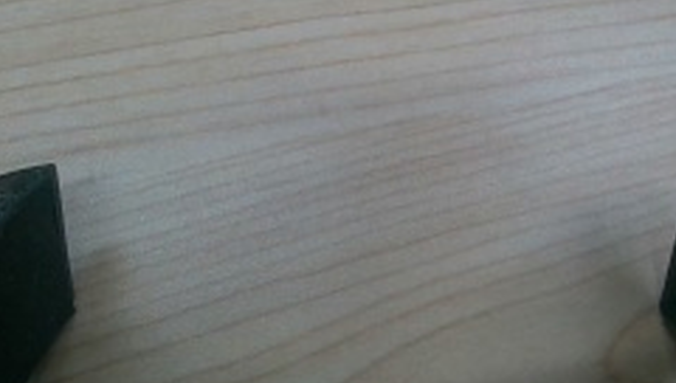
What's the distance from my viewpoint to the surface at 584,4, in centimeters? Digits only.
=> 12.3
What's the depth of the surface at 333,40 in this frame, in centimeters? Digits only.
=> 11.7
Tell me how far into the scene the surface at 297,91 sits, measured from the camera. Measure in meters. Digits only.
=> 0.112
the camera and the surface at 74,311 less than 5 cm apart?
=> No
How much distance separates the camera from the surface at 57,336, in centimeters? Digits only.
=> 8.9
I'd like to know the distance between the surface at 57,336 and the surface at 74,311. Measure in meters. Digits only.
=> 0.006
